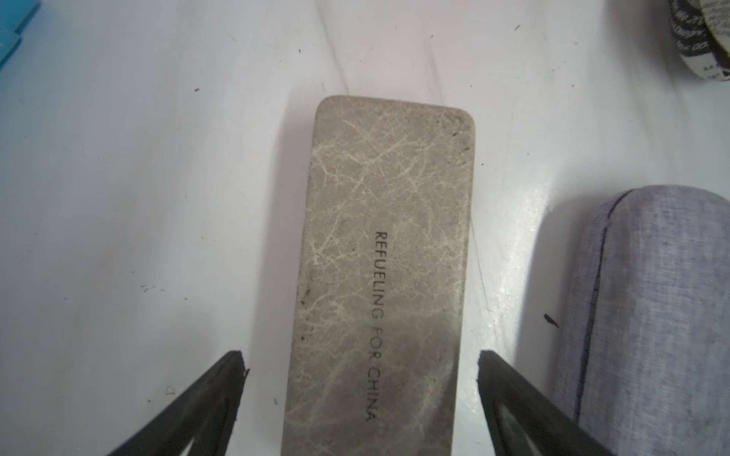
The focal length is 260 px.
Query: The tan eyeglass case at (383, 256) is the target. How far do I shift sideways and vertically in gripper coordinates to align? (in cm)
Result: Right by 0.8 cm, up by 3.2 cm
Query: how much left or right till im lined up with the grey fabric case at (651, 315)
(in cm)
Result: Right by 11.4 cm
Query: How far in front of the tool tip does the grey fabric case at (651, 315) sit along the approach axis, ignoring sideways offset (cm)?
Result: Approx. 1.1 cm
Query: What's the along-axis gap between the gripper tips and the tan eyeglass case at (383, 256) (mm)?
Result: Approx. 20 mm
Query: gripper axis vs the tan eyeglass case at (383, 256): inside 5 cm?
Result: Yes
